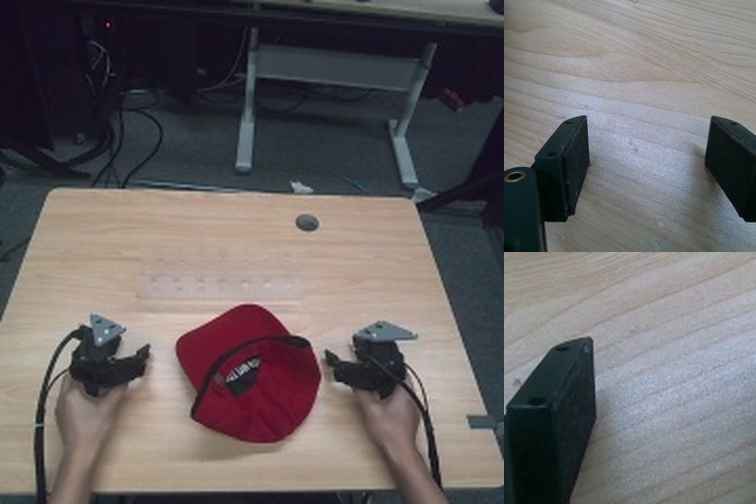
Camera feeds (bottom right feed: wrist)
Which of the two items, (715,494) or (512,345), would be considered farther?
(512,345)

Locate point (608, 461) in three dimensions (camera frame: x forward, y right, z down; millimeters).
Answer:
(104, -5, 22)

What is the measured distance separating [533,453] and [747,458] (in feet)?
0.193

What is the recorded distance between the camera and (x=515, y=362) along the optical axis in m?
0.119

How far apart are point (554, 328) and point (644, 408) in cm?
3.9

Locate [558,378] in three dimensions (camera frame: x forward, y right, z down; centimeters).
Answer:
(7.4, -1.3, 0.0)

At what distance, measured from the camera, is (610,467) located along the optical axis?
0.104m

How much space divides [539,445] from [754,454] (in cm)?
6.0

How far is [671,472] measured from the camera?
0.334 feet

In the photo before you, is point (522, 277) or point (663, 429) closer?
point (663, 429)

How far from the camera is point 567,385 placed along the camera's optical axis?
0.073 meters

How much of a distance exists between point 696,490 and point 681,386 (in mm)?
29

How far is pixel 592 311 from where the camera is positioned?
0.411 feet

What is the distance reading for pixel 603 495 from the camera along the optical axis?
0.100 metres

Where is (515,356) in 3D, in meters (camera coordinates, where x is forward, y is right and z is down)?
(0.120, -0.035, -0.007)

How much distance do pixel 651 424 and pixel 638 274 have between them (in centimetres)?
5.4

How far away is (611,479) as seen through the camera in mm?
102

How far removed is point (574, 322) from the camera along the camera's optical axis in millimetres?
124

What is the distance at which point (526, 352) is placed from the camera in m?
0.120

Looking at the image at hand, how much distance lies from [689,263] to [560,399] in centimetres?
8.3
